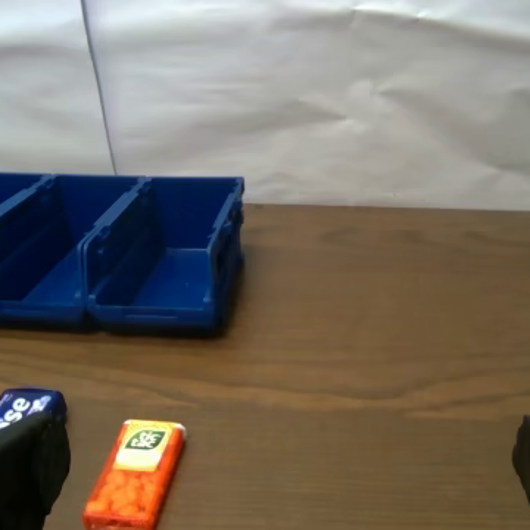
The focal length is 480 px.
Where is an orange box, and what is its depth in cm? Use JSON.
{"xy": [127, 499], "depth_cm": 24.8}
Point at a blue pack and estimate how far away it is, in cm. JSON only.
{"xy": [22, 402], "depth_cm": 29.7}
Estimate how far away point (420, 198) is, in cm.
58.4
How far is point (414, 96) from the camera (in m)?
0.52
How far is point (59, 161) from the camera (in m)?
0.59
